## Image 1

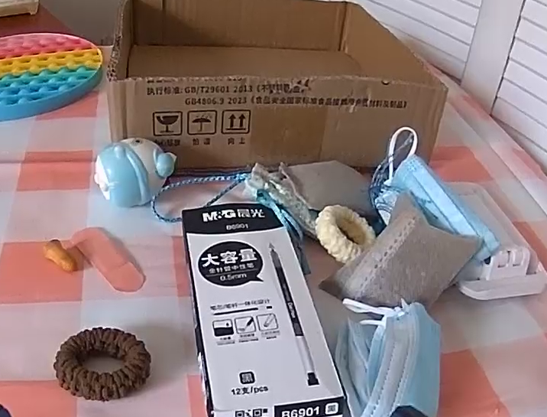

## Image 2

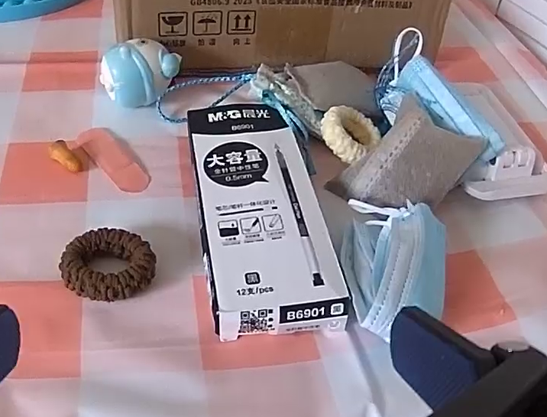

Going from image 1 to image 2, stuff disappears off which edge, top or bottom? Top.
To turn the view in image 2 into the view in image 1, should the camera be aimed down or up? Up.
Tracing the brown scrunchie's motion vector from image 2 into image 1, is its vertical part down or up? Down.
